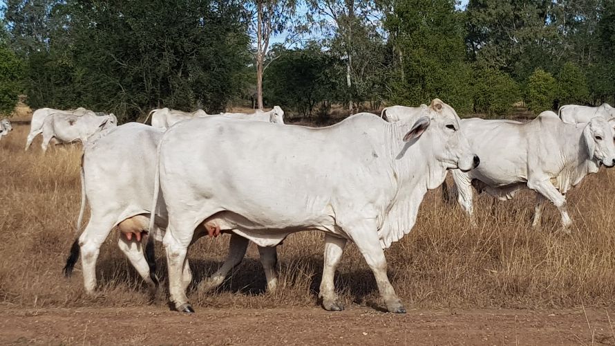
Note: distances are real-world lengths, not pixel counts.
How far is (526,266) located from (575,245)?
100 centimetres

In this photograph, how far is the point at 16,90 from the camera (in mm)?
43500

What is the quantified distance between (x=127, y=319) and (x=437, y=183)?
3080 millimetres

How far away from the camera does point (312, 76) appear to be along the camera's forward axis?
1987 inches

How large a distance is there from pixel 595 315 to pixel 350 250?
3.05 meters

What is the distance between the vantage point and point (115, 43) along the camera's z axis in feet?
83.1

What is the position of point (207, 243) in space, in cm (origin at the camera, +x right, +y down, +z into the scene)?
(-131, 93, 874)

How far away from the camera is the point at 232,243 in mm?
6996

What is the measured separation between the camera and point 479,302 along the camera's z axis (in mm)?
6465

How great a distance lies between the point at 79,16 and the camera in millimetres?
26422

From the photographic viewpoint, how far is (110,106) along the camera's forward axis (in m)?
26.5

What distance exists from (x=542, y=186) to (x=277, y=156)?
5.59 metres

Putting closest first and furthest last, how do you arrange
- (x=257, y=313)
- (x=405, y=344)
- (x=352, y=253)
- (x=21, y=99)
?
(x=405, y=344) → (x=257, y=313) → (x=352, y=253) → (x=21, y=99)

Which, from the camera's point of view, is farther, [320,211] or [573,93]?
[573,93]

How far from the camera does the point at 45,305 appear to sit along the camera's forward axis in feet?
20.4

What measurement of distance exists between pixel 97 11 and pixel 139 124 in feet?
67.8

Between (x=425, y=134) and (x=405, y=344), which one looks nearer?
(x=405, y=344)

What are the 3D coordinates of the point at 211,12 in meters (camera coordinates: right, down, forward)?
(-3.84, -6.43, 26.84)

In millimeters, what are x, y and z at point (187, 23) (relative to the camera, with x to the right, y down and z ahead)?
(-4644, -5769, 25891)

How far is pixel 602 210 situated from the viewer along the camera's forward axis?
8.68 m

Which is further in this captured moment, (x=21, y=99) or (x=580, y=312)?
(x=21, y=99)

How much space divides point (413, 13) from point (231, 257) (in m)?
20.2

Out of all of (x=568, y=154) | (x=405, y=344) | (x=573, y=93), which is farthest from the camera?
(x=573, y=93)
